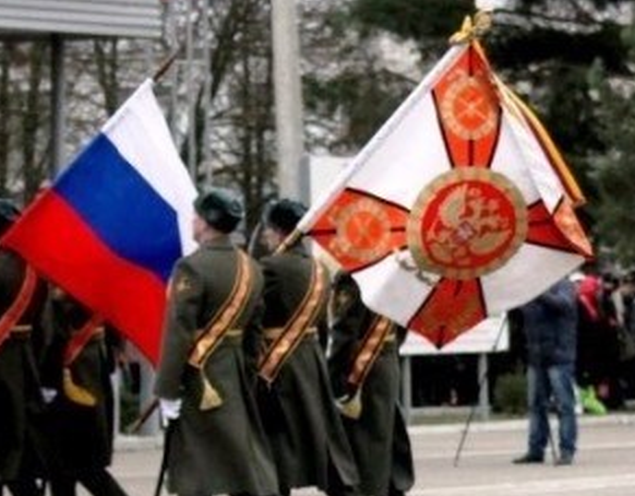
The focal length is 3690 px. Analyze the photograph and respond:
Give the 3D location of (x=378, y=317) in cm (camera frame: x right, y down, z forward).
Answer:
(33, 37, 1981)

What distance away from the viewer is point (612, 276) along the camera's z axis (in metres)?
45.2

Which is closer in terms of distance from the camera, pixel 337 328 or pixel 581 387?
pixel 337 328

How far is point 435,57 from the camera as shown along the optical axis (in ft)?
206

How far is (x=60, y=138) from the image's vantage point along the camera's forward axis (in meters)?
34.5

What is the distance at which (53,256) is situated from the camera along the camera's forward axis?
19.6 meters

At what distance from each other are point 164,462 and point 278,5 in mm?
16074

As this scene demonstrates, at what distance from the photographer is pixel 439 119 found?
2065 cm

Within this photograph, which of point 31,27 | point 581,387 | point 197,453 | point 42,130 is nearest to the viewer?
point 197,453

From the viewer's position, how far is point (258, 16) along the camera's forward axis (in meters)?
65.1

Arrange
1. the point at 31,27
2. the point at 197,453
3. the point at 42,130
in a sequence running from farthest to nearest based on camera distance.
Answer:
1. the point at 42,130
2. the point at 31,27
3. the point at 197,453

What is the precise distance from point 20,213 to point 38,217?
2.40 ft

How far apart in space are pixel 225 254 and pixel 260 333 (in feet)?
2.05

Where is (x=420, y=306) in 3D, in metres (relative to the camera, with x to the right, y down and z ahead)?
(0.56, 0.32, 20.25)

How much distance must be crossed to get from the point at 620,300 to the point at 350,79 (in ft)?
72.1

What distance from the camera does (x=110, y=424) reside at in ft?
65.5

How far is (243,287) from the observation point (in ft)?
60.7

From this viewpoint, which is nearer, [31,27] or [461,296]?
[461,296]

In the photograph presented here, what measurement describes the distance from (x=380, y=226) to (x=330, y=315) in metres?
0.75

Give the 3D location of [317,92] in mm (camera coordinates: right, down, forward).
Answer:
(0, -2715, 64663)

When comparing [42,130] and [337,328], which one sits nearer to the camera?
[337,328]

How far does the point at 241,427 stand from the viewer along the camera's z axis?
18.4 meters

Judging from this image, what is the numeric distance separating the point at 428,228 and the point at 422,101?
73cm
